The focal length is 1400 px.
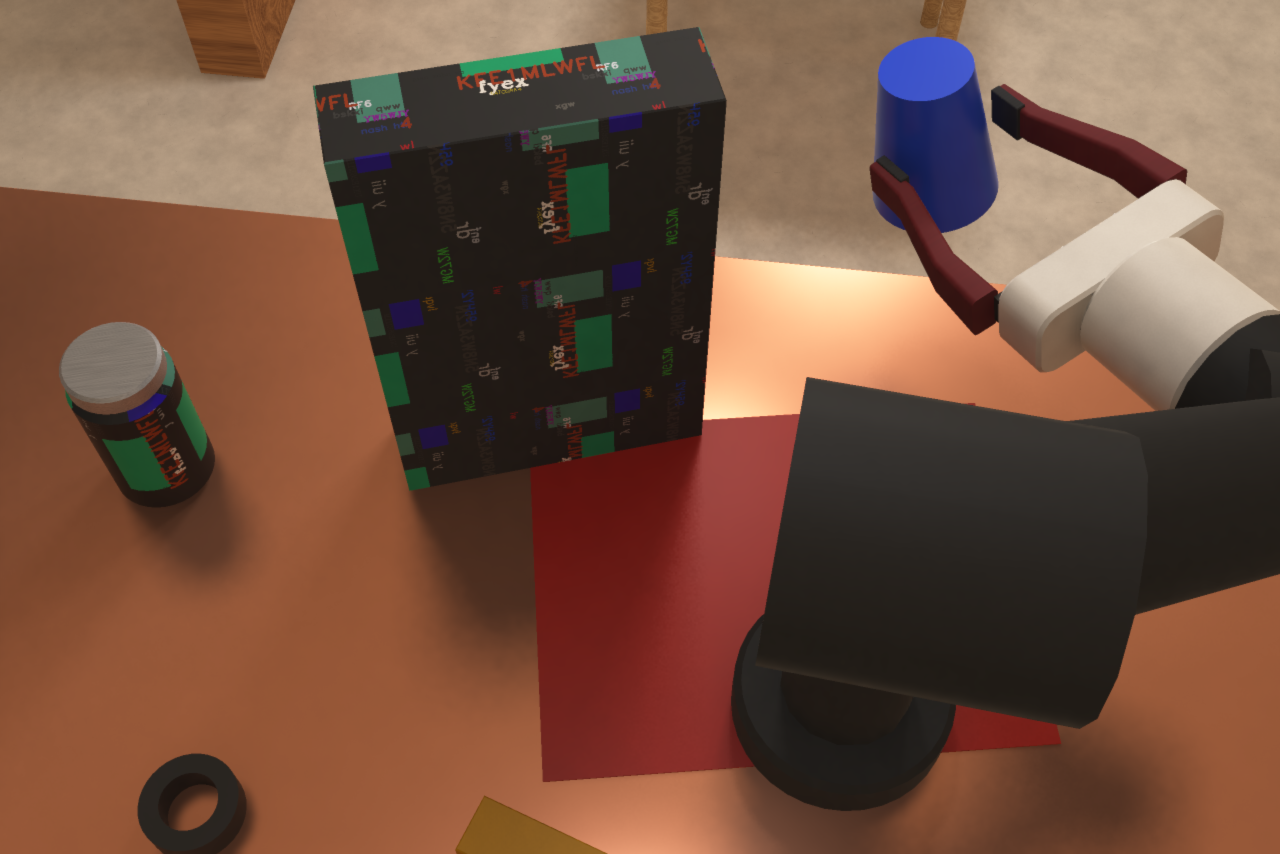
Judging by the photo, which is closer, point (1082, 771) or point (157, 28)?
point (1082, 771)

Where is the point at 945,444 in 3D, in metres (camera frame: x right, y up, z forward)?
(0.090, -0.005, 0.413)

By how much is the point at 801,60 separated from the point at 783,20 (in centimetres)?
9.6

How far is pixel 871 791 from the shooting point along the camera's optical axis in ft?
2.452

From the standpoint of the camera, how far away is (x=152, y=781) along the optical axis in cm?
76.3

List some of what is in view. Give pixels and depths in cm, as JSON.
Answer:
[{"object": "box", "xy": [533, 248], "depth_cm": 72.1}, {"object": "cup", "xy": [936, 130], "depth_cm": 77.7}]

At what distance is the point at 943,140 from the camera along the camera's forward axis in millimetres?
782

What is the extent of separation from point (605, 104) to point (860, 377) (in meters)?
0.342

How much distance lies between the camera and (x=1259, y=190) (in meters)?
2.056

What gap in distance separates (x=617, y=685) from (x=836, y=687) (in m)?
0.160

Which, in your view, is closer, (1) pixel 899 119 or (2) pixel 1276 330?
(2) pixel 1276 330

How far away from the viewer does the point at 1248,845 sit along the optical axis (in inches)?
30.13

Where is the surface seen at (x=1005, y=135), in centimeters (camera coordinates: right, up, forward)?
(55.4, 44.2, 211.6)

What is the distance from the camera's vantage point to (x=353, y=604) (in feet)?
2.767

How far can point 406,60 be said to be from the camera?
220.1 cm

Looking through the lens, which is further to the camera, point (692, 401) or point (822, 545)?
point (692, 401)

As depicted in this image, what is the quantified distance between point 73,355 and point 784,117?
1.508 metres

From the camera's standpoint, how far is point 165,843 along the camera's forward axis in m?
0.745
